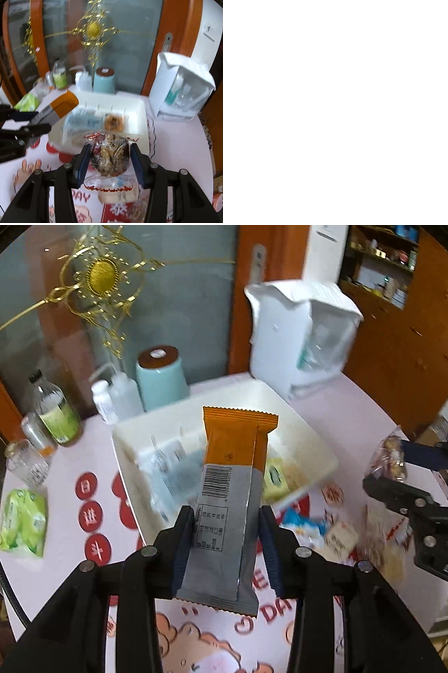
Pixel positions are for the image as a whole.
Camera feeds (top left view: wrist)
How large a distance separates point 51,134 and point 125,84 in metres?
0.469

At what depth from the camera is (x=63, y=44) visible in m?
0.438

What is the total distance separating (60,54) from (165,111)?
0.612 meters

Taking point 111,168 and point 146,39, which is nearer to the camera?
point 111,168

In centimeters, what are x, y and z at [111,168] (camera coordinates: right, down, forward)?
(-0.1, 6.0, 9.9)

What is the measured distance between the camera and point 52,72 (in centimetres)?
47.8

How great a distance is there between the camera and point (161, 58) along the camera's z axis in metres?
0.365

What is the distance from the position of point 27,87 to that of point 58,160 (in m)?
0.858

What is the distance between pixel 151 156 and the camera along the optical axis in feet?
1.109

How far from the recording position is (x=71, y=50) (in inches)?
18.37

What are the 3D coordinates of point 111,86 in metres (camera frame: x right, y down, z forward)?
(-0.002, -0.117, 0.479)

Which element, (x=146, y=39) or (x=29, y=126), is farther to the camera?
(x=146, y=39)

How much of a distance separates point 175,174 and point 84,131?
29.1 cm

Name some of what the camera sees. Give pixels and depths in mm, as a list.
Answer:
- bin (136,104): 431 mm

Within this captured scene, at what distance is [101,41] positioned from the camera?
0.419m

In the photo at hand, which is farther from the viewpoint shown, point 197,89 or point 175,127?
point 175,127

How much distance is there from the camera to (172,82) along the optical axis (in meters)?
0.301

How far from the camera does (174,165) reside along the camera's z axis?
311 mm
